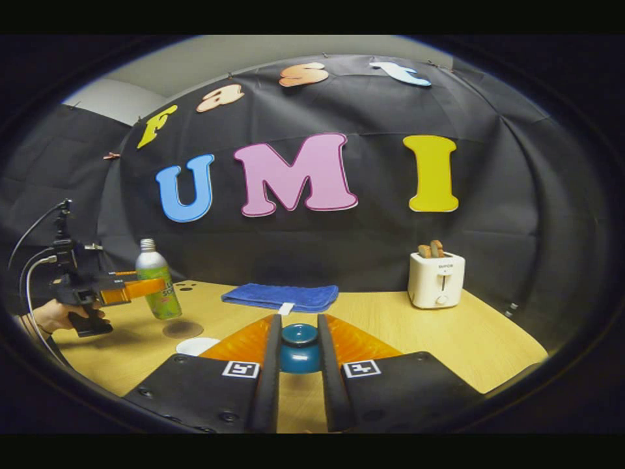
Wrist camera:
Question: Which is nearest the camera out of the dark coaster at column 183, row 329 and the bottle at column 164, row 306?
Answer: the bottle

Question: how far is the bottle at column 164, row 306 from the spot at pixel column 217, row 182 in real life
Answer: about 51 cm

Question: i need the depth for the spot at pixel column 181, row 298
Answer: about 58 cm

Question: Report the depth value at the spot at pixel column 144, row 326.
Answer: about 30 cm

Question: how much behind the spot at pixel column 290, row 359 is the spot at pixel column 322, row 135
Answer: about 40 cm

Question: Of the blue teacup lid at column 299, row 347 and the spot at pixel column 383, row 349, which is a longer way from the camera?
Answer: the blue teacup lid at column 299, row 347

